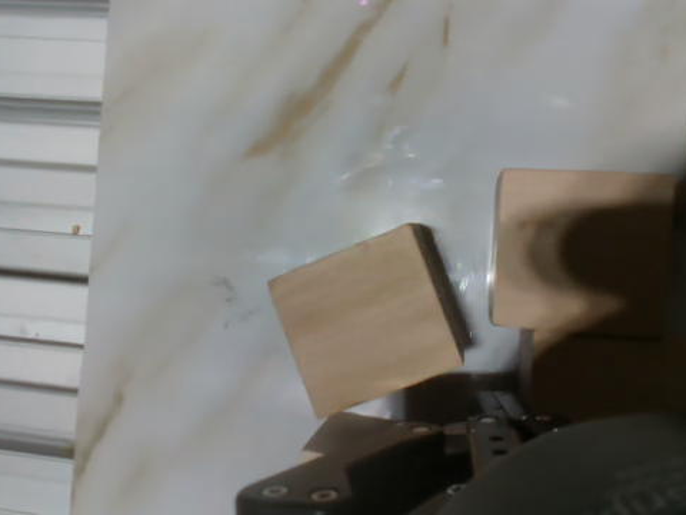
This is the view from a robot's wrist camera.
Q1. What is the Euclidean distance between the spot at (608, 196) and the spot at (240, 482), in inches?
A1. Straight line: 7.0 inches.

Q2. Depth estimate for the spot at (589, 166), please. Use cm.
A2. About 23.5 centimeters from the camera.

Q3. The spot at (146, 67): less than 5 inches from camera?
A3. No

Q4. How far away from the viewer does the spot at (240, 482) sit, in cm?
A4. 26.1 centimeters, roughly.

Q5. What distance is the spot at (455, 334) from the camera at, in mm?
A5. It's roughly 214 millimeters from the lens.

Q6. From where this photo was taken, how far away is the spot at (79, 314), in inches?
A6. The depth is 10.9 inches.

